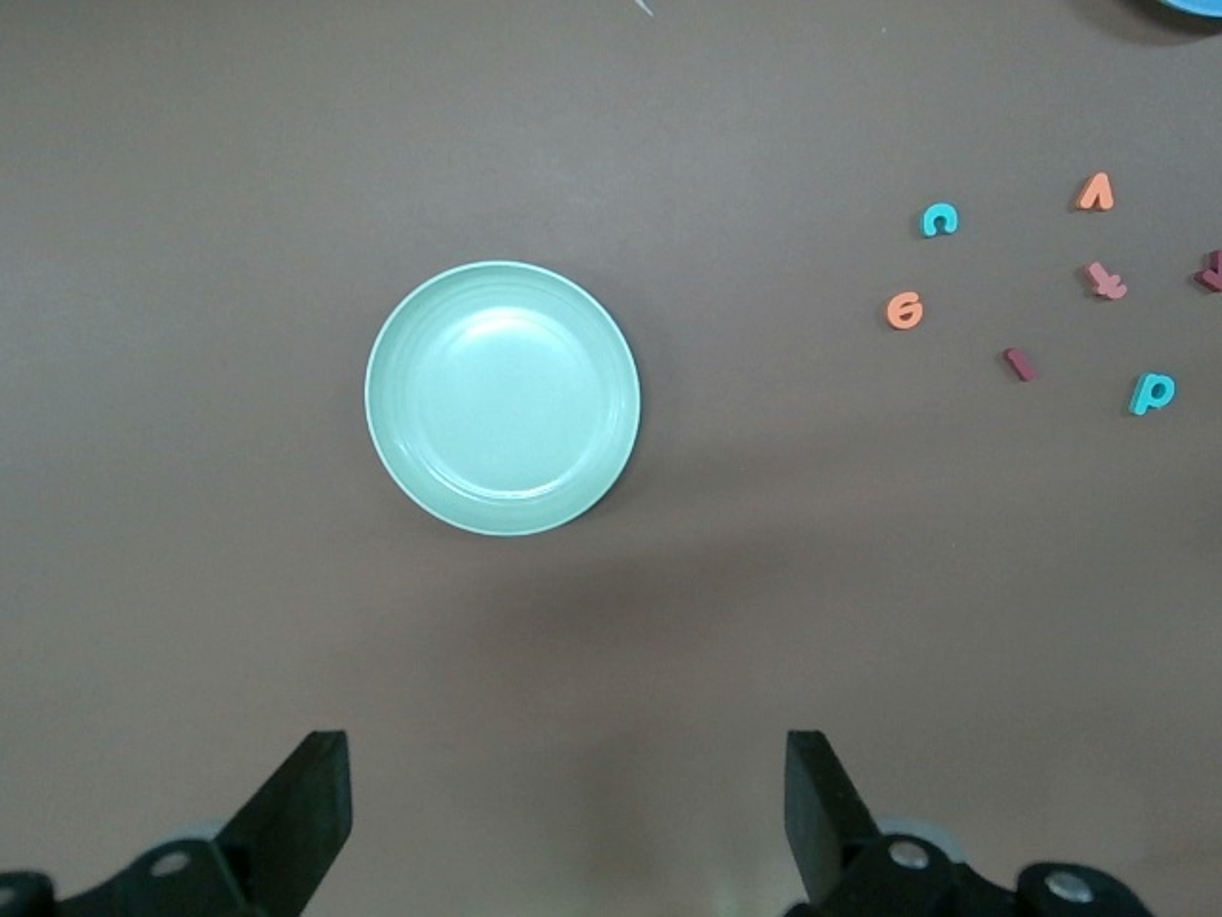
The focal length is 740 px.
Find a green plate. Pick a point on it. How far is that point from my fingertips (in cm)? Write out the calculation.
Where the fingertips would meet: at (570, 746), depth: about 16.4 cm
Green plate: at (503, 386), depth: about 54.6 cm
Ahead = object depth - fingertip depth = 54.6 - 16.4 = 38.2 cm
Right of the fingertips: about -7.4 cm
Down from the fingertips: about -12.1 cm
Distance = sqrt(ahead^2 + right^2 + down^2) = sqrt(38.2^2 + (-7.4)^2 + (-12.1)^2) = 40.7 cm
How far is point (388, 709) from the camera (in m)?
0.605
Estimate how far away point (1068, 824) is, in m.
0.624
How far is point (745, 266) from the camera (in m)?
0.534
